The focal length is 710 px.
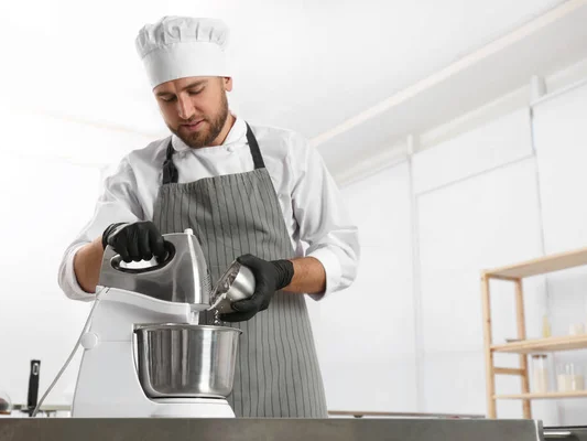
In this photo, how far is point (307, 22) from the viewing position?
13.6 ft

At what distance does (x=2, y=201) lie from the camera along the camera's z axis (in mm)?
5216

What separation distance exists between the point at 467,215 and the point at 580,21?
147 centimetres

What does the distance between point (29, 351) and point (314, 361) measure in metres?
4.29

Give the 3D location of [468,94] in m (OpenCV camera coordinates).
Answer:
(1.17, -0.84, 4.72)

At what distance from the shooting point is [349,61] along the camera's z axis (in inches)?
179

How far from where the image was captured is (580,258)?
12.1ft

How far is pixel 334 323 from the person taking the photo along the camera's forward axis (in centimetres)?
604

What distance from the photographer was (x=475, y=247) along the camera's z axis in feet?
15.5

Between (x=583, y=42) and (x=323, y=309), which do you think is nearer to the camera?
(x=583, y=42)

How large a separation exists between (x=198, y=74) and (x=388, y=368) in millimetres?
4262

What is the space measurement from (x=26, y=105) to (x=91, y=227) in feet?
14.1

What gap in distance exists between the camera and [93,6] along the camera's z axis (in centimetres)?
399

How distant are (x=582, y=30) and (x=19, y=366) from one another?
4322 millimetres

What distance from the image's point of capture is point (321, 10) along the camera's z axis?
4013mm

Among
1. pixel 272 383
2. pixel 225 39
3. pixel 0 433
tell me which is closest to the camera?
pixel 0 433

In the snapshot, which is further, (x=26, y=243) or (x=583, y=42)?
(x=26, y=243)

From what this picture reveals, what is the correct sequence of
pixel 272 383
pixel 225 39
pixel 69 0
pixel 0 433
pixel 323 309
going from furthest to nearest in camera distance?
pixel 323 309
pixel 69 0
pixel 225 39
pixel 272 383
pixel 0 433

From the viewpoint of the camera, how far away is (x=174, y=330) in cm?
80

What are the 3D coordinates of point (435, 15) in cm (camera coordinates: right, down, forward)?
(81, -117, 404)

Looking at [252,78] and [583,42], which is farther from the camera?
[252,78]

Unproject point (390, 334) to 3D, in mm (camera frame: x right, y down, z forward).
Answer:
(739, 869, 5385)

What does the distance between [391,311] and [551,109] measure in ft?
6.38
